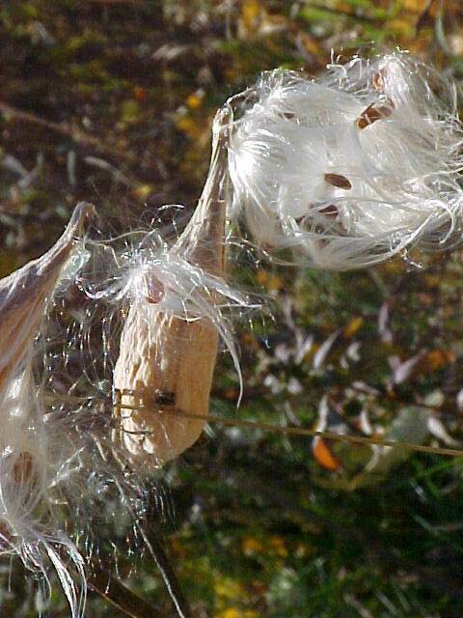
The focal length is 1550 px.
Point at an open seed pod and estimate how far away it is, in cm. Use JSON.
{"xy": [175, 328], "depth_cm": 39.3}
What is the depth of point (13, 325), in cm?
36.6
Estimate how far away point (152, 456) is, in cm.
39.8
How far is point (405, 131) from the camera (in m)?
0.429
